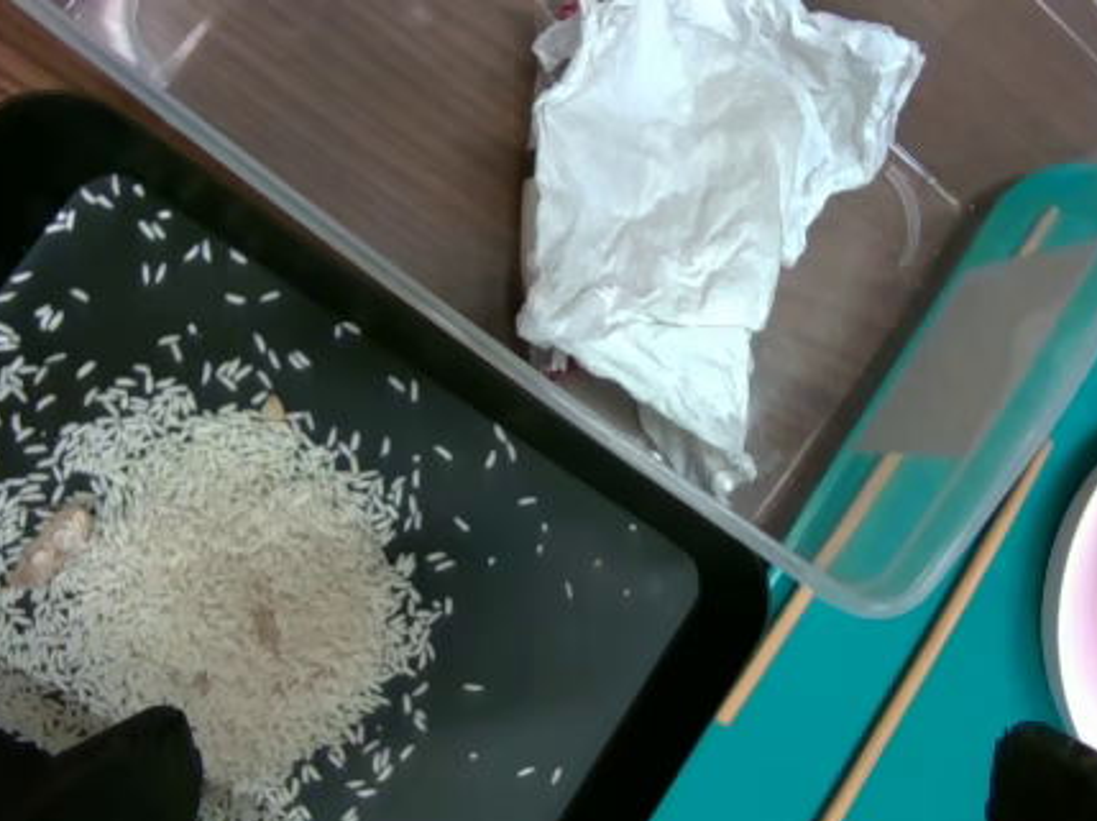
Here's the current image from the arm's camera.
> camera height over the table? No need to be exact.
287 mm
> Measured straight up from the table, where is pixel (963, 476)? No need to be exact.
86 mm
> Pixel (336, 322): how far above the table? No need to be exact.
0 mm
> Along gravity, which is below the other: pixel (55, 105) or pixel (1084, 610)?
Pixel (1084, 610)
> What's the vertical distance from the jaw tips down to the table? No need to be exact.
191 mm
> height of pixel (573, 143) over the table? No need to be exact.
53 mm
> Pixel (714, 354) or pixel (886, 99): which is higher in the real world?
Pixel (714, 354)
